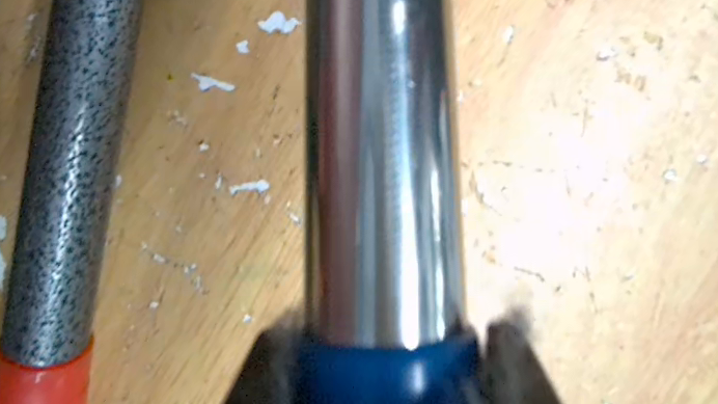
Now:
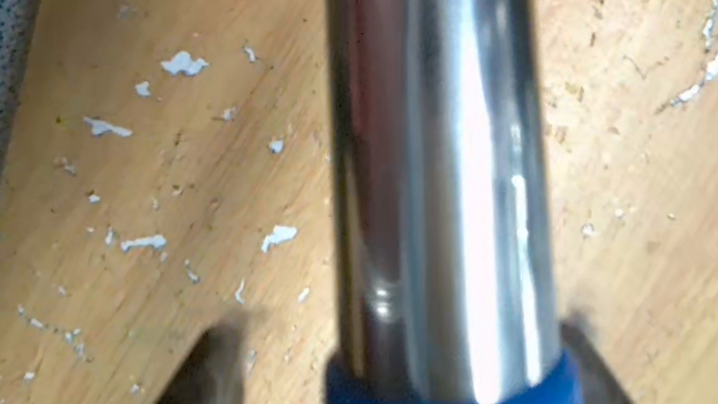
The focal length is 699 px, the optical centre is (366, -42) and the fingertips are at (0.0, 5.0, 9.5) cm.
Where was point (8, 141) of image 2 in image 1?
[129, 95]
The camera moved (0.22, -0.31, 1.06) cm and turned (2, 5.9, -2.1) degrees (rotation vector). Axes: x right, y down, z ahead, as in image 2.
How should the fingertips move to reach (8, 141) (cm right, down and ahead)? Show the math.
Match in image 1: (129, 95)
Lens distortion: small
With the camera's turn undone = (129, 95) rotated by (-2, -5.9, 2.1) degrees = (38, 116)
Shift in x = 38 - 8 = 30 px
Pixels from centre = 38 - 366 = -328 px
Depth = (focal length * move right - pixels from centre * move ahead) / shift = (699 * 0.22 - (-328) * 1.06) / 30 = (153.78 - (-347.68)) / 30 = 501.46 / 30 = 16.7 cm
Right of the camera: about -8.6 cm
Down from the camera: about 4.1 cm
Offset = (right, down, depth) - fingertips = (-8.6, 4.1, 16.7) - (0.0, 5.0, 9.5) = (-8.6, -0.9, 7.2) cm
Between the fingers? no
